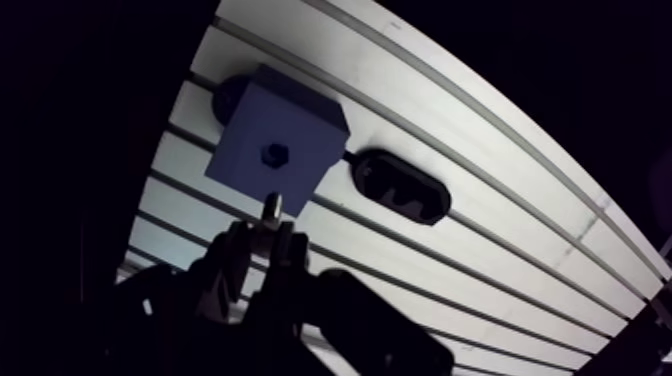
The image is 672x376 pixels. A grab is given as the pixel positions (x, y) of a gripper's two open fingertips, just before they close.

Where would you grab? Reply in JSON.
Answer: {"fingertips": [[385, 213], [424, 153]]}

